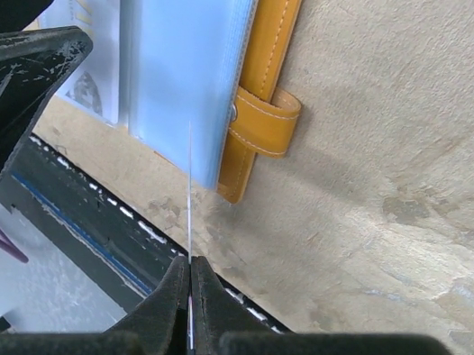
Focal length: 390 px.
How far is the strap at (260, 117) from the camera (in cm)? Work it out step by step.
Real size: about 2.4 cm
Opposite edges: (237, 110), (294, 129)
Size in the image = sqrt((294 - 237)^2 + (129 - 110)^2) = 60 px
Distance = focal length * real size / size in the image = 390 * 2.4 / 60 = 15.6 cm
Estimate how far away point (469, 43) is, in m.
0.110
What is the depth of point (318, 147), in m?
0.156
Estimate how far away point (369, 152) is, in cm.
14.4
